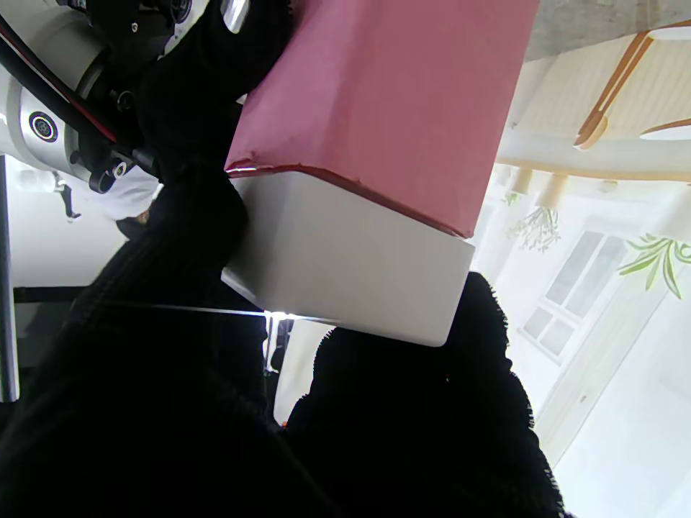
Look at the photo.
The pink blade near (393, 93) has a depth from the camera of 8.9 cm.
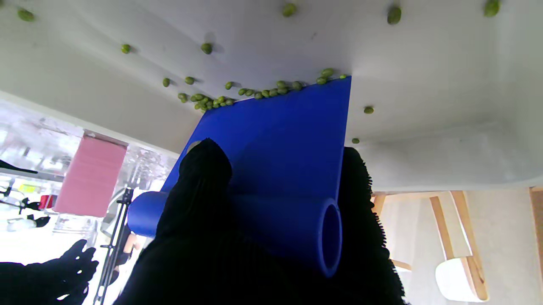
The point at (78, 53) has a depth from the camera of 14.0 cm.
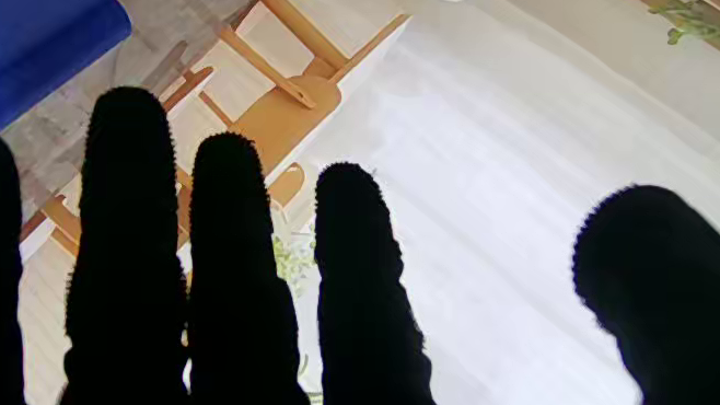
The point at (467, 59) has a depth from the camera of 51.9 cm.
